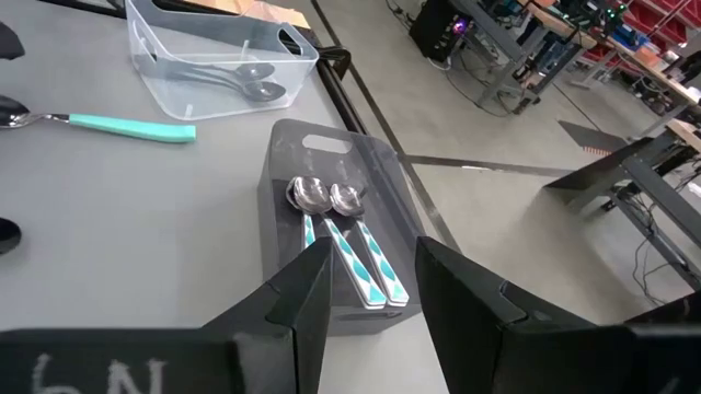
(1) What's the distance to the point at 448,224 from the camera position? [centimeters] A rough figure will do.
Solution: 190
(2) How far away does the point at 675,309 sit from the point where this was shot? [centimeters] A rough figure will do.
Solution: 175
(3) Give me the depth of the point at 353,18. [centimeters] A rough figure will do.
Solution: 324
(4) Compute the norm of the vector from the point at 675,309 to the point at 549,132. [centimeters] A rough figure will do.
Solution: 210
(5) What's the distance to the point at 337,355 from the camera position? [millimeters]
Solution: 304
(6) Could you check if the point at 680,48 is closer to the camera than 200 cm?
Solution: no
